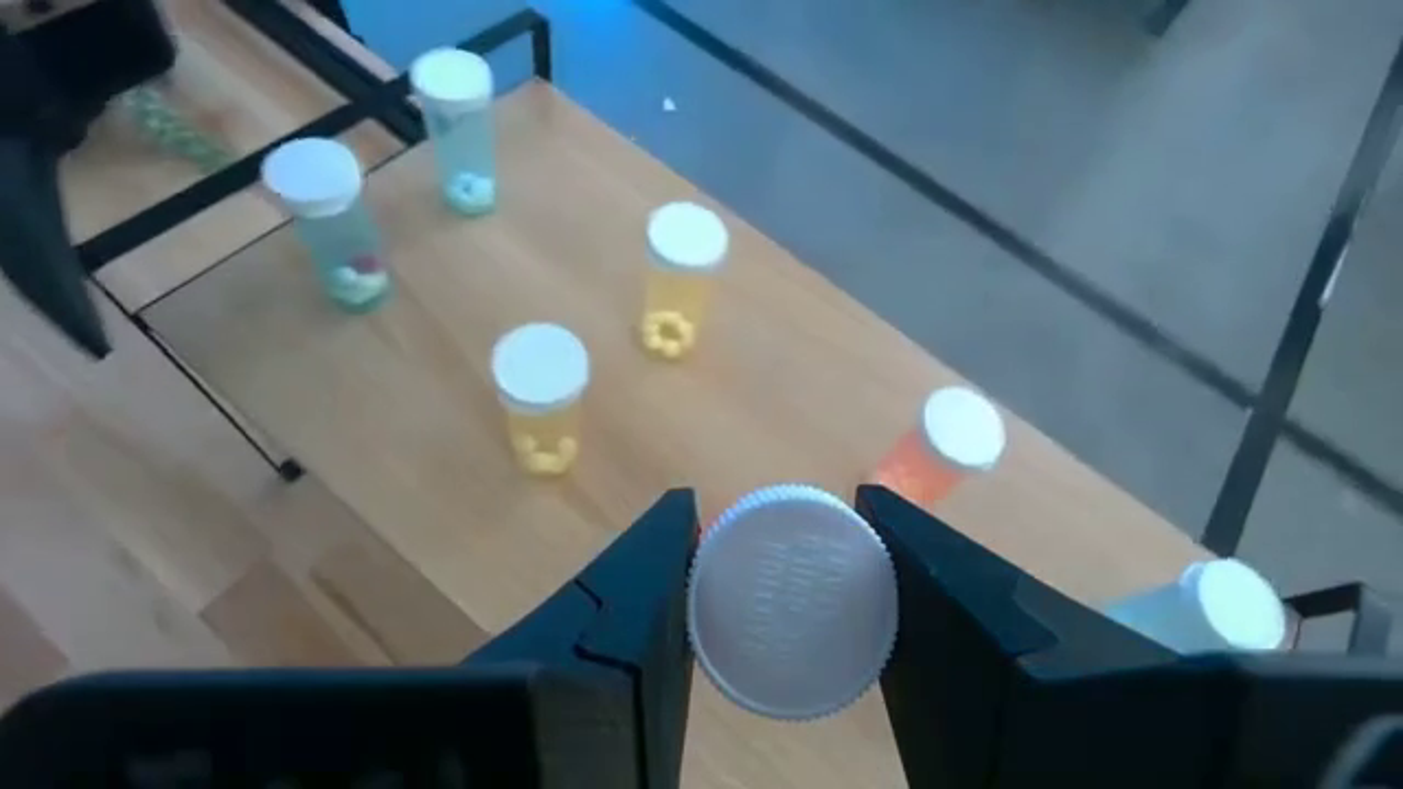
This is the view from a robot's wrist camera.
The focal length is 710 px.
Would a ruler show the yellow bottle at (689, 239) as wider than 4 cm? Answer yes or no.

no

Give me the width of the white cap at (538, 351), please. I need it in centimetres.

2.7 cm

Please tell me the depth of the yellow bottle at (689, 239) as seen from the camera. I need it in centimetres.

23.0 cm

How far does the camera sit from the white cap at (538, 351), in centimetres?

20.1 cm

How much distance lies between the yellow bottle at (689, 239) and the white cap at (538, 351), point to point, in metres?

0.064 m

